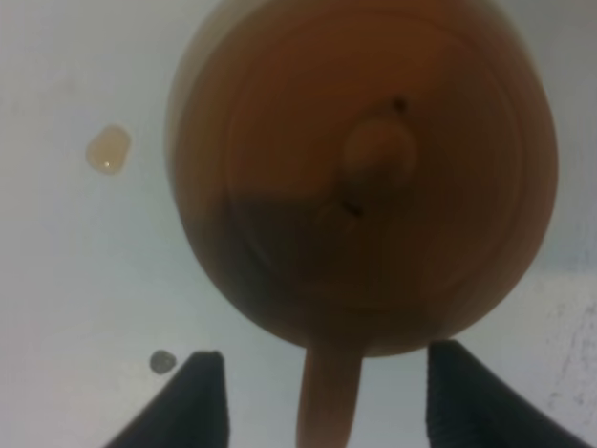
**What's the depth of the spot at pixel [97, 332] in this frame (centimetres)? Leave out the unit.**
20.0

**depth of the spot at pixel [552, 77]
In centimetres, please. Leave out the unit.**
18.1

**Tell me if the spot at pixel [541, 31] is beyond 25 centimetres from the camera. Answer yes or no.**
no

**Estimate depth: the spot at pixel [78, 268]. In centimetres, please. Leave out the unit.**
19.6

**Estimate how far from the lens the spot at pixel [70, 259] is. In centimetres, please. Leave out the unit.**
19.5

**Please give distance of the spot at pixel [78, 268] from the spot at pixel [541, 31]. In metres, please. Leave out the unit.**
0.165

